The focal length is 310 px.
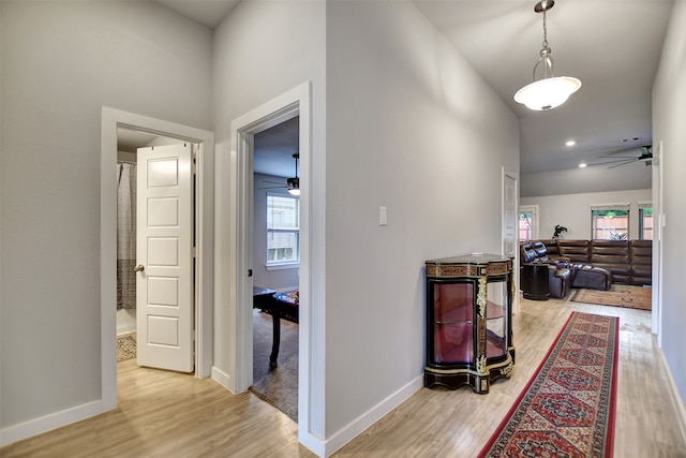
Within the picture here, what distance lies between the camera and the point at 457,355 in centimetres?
249

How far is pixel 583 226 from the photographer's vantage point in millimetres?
8516

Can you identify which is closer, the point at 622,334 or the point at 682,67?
the point at 682,67

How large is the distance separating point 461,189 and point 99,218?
122 inches

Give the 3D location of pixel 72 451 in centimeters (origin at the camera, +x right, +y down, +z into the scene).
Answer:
(-155, 127, 178)

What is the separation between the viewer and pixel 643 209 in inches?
305

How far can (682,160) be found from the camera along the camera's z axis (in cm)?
215

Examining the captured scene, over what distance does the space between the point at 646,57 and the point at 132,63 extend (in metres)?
4.81

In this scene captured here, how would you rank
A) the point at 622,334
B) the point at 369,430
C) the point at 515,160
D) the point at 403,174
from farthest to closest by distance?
the point at 515,160 > the point at 622,334 > the point at 403,174 > the point at 369,430

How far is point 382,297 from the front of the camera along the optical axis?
6.98 ft

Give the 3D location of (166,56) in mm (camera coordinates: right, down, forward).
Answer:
(-1406, -1376, 2473)

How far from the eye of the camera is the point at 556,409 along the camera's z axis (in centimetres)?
216

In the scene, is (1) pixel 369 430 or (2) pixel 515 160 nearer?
(1) pixel 369 430

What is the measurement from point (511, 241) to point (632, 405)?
265 cm

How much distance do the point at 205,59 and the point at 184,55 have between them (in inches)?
7.1

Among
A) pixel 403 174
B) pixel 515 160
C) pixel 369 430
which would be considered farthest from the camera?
pixel 515 160

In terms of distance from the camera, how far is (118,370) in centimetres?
280

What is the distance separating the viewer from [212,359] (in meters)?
2.67

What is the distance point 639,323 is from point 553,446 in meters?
3.67

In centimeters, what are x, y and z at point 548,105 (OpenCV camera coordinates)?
(164, -98, 247)

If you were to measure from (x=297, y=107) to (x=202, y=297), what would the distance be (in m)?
1.75

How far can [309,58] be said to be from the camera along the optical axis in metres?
1.84
